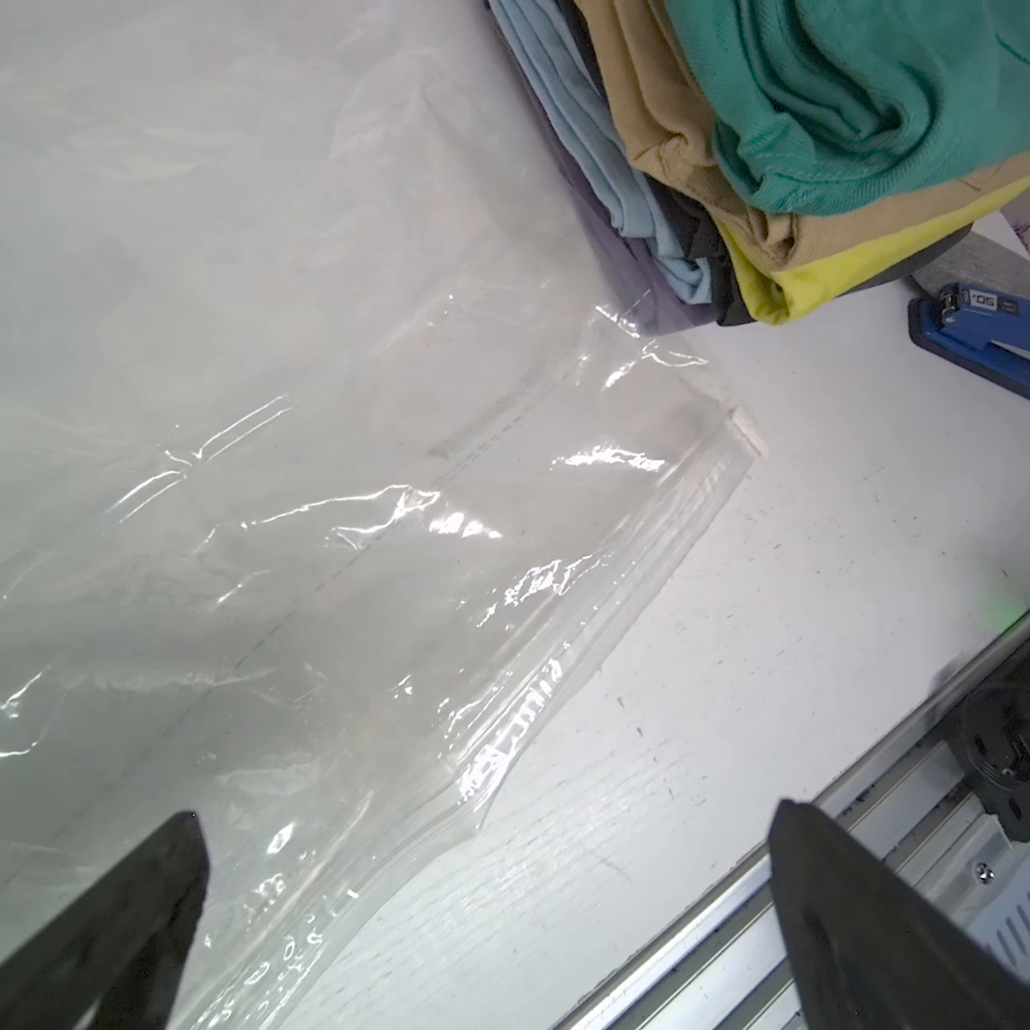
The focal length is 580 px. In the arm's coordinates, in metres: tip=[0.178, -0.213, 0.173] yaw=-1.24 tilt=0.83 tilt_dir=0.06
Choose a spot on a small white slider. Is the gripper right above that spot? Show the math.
Small white slider: at (744, 432)
Going straight down, the gripper lands at: (389, 762)
Error right in the image ~ 0.207 m
Error up in the image ~ 0.172 m
Image right, in the arm's axes = (cos(yaw), sin(yaw)) = (cos(-1.24), sin(-1.24)) = (0.325, -0.946)
Image up, in the arm's axes = (-sin(yaw), cos(yaw)) = (0.946, 0.325)
Move = error right * image right + error up * image up = 0.207 * (0.325, -0.946) + 0.172 * (0.946, 0.325) = (0.230, -0.140) m
Target = tip + move = (0.178, -0.213) + (0.230, -0.140) = (0.408, -0.353) m
Length of the move = sqrt(0.230**2 + (-0.140)**2) = 0.269 m
Lined up (within 0.02 m)? 0.269 >= 0.02, so no
